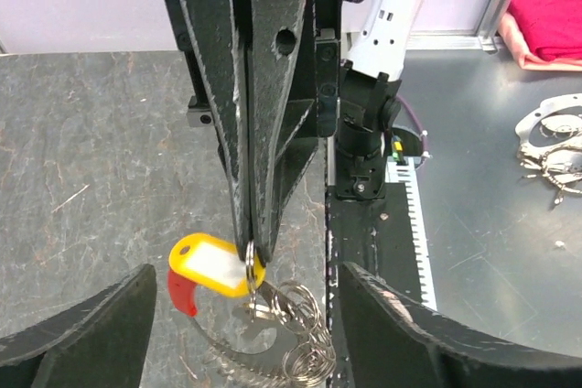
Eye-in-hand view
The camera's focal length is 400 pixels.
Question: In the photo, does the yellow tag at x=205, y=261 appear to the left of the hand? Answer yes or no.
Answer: yes

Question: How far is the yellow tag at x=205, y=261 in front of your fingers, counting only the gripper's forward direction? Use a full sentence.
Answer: The along-axis distance from the fingertips to the yellow tag at x=205, y=261 works out to 1.1 cm.

